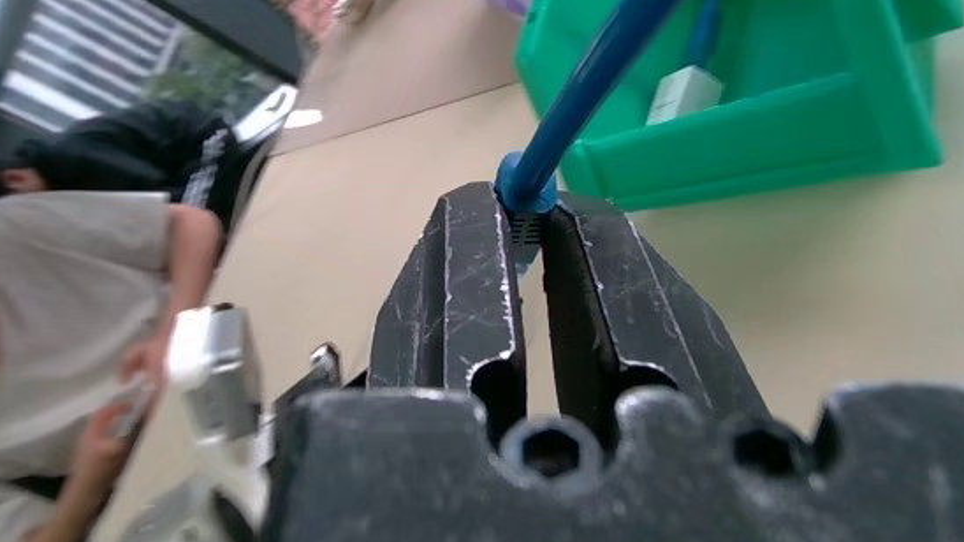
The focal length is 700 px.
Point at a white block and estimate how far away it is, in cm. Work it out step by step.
Location: (685, 92)
Edges: (654, 101), (717, 81)
Apparent size = sqrt((717 - 654)**2 + (101 - 81)**2) = 66 px
Real size ~ 2.6 cm
Depth = focal length * real size / apparent size = 700 * 2.6 / 66 = 27.6 cm
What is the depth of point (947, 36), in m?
0.216
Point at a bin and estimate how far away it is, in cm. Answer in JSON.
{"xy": [744, 152], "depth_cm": 21.6}
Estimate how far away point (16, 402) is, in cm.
91.8
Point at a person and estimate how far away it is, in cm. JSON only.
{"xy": [21, 300], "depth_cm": 92.0}
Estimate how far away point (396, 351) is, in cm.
6.6
